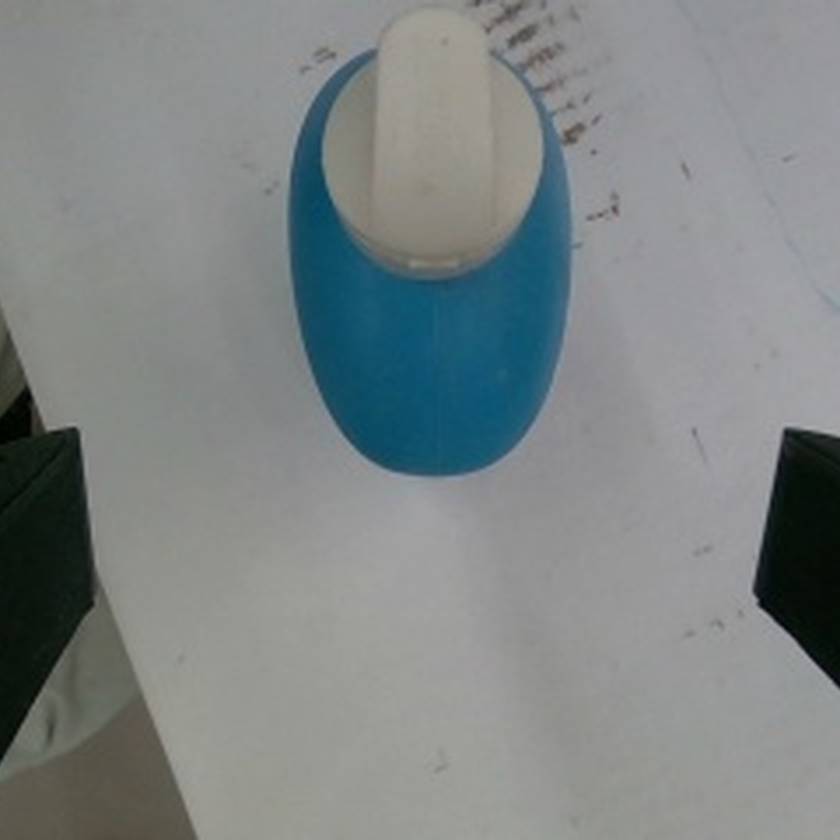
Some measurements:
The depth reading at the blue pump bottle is 11.0 cm.
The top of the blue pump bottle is 19.8 cm above the table.
